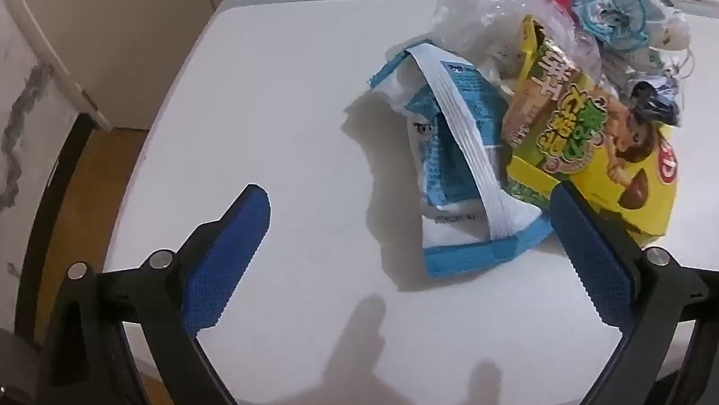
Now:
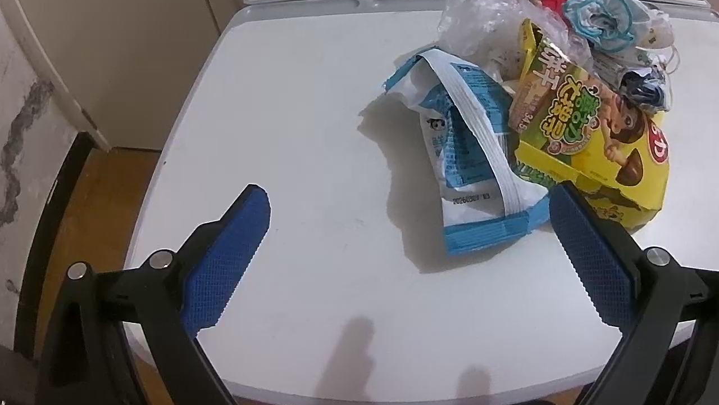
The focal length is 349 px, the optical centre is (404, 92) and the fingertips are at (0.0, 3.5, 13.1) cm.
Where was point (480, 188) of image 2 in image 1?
[465, 208]
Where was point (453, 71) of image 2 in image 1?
[443, 72]
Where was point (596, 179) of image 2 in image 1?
[596, 201]
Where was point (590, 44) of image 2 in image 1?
[599, 43]
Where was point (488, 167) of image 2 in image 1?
[474, 186]
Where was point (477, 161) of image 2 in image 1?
[463, 177]
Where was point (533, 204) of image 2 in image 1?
[524, 227]
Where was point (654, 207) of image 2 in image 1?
[657, 232]
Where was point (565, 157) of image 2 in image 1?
[563, 176]
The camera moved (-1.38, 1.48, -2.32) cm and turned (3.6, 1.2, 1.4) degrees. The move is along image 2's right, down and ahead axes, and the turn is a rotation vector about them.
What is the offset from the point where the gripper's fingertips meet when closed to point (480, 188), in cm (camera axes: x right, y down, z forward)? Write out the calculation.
Match in image 1: (465, 208)
Lens distortion: small
With the camera's turn undone = (465, 208) rotated by (-3.6, -1.2, -1.4) degrees = (462, 231)
Parallax in y = 231 - 188 = 43 px
Pixels from centre = 231 - 92 = 139 px
Depth = (focal length × move down - pixels from centre × move ahead) / parallax = (349 × 1.48 - 139 × (-2.32)) / 43 = (516.52 - (-322.48)) / 43 = 839 / 43 = 19.5 cm
Right of the camera ≈ 4.5 cm
Down from the camera ≈ 5.6 cm
From the fingertips = (right, down, depth) - fingertips = (4.5, 5.6, 19.5) - (0.0, 3.5, 13.1) = (4.5, 2.1, 6.4) cm
Between the fingers? no
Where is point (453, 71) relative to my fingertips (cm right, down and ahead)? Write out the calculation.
Match in image 1: (443, 72)
Lens distortion: small
With the camera's turn undone = (443, 72) rotated by (-3.6, -1.2, -1.4) degrees = (435, 93)
Parallax in y = 93 - 71 = 22 px
Pixels from centre = 93 - 92 = 1 px
Depth = (focal length × move down - pixels from centre × move ahead) / parallax = (349 × 1.48 - 1 × (-2.32)) / 22 = (516.52 - (-2.32)) / 22 = 518.84 / 22 = 23.6 cm
Right of the camera = (x - centre x) × depth / focal length = (453 - 404) × 23.6 / 349 = 3.3 cm
Down from the camera = (y - centre y) × depth / focal length = (71 - 92) × 23.6 / 349 = -1.4 cm
From the fingertips = (right, down, depth) - fingertips = (3.3, -1.4, 23.6) - (0.0, 3.5, 13.1) = (3.3, -4.9, 10.5) cm
Between the fingers? no
